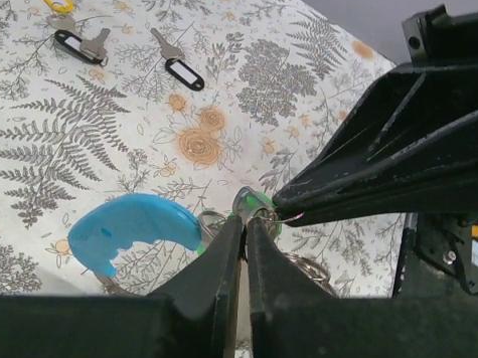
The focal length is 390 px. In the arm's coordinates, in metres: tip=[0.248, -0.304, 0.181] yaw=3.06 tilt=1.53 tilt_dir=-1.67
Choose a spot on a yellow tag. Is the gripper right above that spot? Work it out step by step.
Yellow tag: pixel (58, 1)
Where the gripper would land: (151, 335)
Gap right in the picture ≈ -0.149 m
Gap up in the picture ≈ 0.311 m
Picture right, in the arm's axes = (cos(yaw), sin(yaw)) = (cos(3.06), sin(3.06)) = (-0.997, 0.082)
Picture up, in the arm's axes = (-sin(yaw), cos(yaw)) = (-0.082, -0.997)
Move = gap right * picture right + gap up * picture up = -0.149 * (-0.997, 0.082) + 0.311 * (-0.082, -0.997) = (0.123, -0.322) m
Target = tip + move = (0.248, -0.304) + (0.123, -0.322) = (0.371, -0.626) m
Length of the move = sqrt(0.123^2 + (-0.322)^2) = 0.345 m
Lined up (within 0.02 m)? 0.345 >= 0.02, so no
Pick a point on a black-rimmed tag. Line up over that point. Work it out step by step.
Black-rimmed tag: pixel (176, 68)
Where the gripper would land: (151, 335)
Gap right in the picture ≈ -0.018 m (measured in the arm's xy plane; from this camera angle, the point appears right of the landing spot)
Gap up in the picture ≈ 0.266 m
Picture right, in the arm's axes = (cos(yaw), sin(yaw)) = (cos(3.06), sin(3.06)) = (-0.997, 0.082)
Picture up, in the arm's axes = (-sin(yaw), cos(yaw)) = (-0.082, -0.997)
Move = gap right * picture right + gap up * picture up = -0.018 * (-0.997, 0.082) + 0.266 * (-0.082, -0.997) = (-0.004, -0.267) m
Target = tip + move = (0.248, -0.304) + (-0.004, -0.267) = (0.244, -0.571) m
Length of the move = sqrt((-0.004)^2 + (-0.267)^2) = 0.267 m
Lined up to begin with (within 0.02 m)? 0.267 >= 0.02, so no
